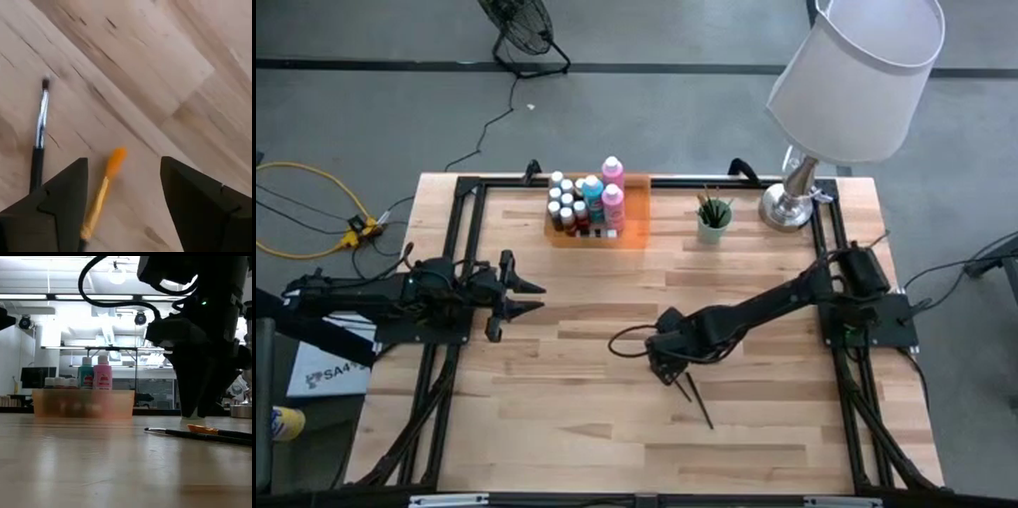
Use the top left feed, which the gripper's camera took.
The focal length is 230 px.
With respect to the fingers, the silver ferrule @ (38, 143) is located on the left.
The axial distance from the jaws to the silver ferrule @ (38, 143) is 20 millimeters.
